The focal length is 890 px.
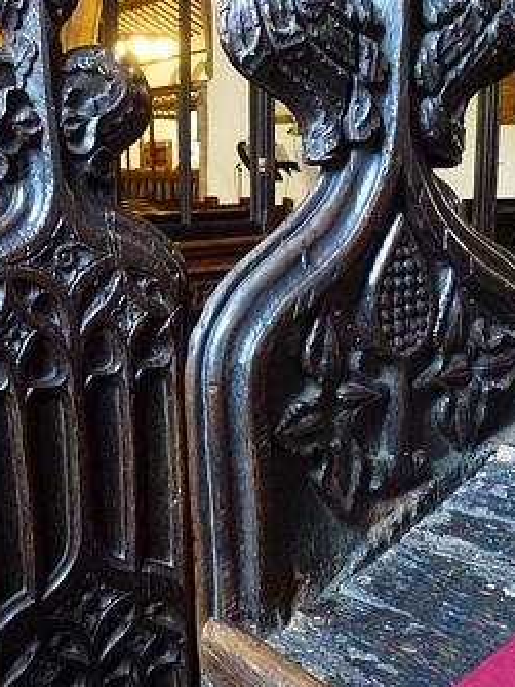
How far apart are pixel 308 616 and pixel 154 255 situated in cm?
98

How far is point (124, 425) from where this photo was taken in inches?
69.5

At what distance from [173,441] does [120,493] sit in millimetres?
154

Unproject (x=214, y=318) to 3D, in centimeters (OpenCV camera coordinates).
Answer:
(-4, -2, 85)

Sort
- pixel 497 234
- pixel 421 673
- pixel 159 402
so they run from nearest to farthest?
pixel 421 673
pixel 159 402
pixel 497 234

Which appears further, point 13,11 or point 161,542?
point 161,542

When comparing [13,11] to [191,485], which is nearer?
[191,485]

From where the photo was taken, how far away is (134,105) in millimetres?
1599

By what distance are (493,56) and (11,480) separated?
114cm

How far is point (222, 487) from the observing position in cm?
87

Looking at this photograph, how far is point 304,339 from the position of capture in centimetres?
89

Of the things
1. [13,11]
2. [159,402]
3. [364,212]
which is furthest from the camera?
[159,402]

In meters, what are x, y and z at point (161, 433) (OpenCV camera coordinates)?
(-0.20, 0.19, 1.84)

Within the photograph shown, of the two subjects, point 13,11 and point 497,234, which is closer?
point 13,11

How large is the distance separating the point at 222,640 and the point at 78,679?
1068 millimetres

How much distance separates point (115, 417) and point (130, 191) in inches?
268

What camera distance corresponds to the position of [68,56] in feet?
5.24

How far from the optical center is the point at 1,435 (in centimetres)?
161

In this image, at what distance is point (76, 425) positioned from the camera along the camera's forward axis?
169cm

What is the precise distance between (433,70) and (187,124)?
12.2 feet

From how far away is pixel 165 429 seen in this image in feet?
6.04

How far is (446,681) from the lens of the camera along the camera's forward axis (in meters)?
0.75

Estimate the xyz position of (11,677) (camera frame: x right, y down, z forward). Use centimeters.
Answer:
(-48, 65, 169)
